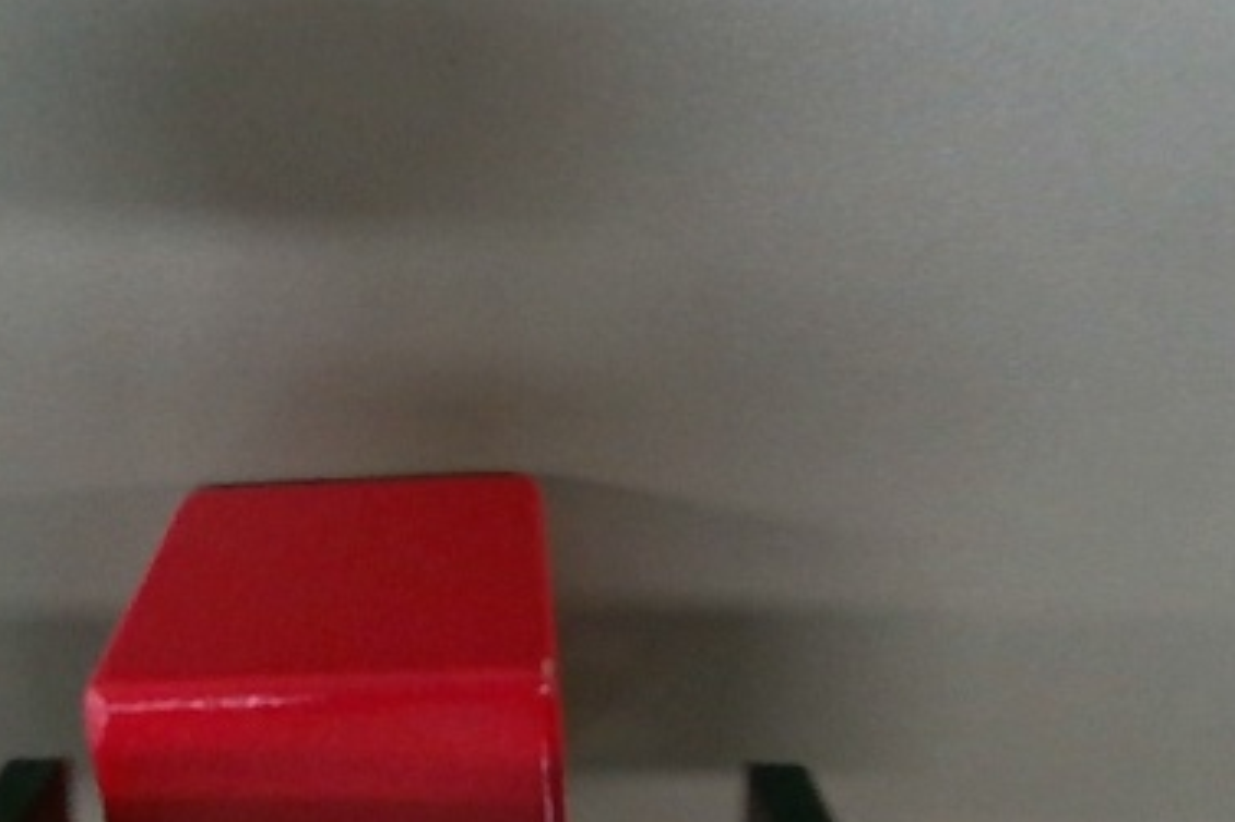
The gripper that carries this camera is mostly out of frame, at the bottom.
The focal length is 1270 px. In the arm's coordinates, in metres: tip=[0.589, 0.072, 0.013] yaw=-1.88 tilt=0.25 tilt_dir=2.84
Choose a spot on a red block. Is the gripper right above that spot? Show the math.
Red block: at (339, 810)
Where the gripper would land: (408, 802)
Offset right in the image ≈ -0.005 m
Offset up in the image ≈ 0.022 m
Image right, in the arm's axes = (cos(yaw), sin(yaw)) = (cos(-1.88), sin(-1.88)) = (-0.304, -0.953)
Image up, in the arm's axes = (-sin(yaw), cos(yaw)) = (0.953, -0.304)
Move = offset right × image right + offset up × image up = -0.005 × (-0.304, -0.953) + 0.022 × (0.953, -0.304) = (0.022, -0.002) m
Target = tip + move = (0.589, 0.072) + (0.022, -0.002) = (0.611, 0.070) m
Length of the move = √(0.022² + (-0.002)²) = 0.022 m
Lined up (within 0.02 m)? 0.022 ≥ 0.02, so no
